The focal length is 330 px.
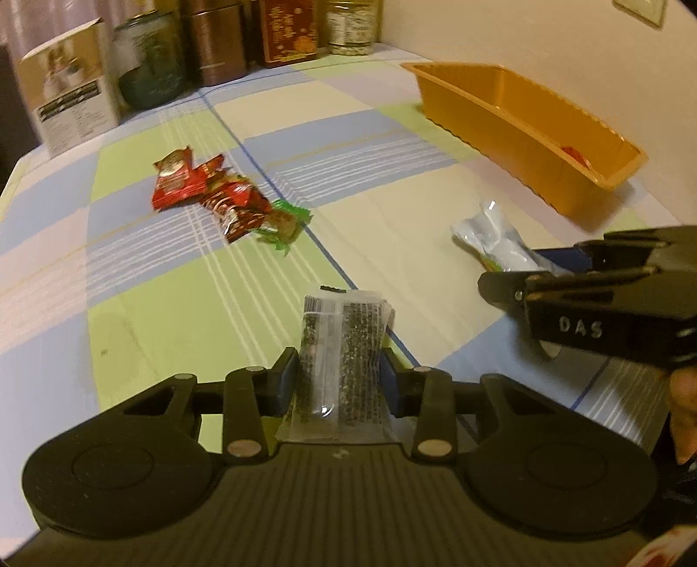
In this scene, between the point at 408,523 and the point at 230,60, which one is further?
the point at 230,60

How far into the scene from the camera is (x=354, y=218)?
0.24 m

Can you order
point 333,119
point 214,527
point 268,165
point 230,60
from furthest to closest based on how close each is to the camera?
point 230,60 → point 333,119 → point 268,165 → point 214,527

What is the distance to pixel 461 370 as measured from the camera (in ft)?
0.54

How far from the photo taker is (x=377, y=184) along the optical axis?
0.883 ft

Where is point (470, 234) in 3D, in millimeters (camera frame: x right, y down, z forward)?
(87, -28, 202)

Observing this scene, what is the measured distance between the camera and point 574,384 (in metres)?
0.15

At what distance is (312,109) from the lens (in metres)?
0.37

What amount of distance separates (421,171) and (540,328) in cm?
19.7

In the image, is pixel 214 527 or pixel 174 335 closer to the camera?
pixel 214 527

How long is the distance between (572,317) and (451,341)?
0.08 meters

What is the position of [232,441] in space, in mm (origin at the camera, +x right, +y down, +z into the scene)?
(-23, 36, 63)

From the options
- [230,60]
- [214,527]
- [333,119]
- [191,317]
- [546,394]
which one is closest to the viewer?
[214,527]

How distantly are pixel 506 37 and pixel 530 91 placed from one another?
0.501ft

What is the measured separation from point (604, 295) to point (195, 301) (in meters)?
0.22

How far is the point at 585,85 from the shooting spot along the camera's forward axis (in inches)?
12.70

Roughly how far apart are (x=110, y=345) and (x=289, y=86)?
1.405ft

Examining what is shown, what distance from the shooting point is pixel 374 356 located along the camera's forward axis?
0.15 metres

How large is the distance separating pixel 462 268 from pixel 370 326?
3.65 inches

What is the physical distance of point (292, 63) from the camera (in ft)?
1.68

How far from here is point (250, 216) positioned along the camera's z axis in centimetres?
22.8

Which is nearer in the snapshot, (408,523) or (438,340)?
(408,523)

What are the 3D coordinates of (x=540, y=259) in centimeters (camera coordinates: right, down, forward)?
(12.2, -1.0, 17.0)
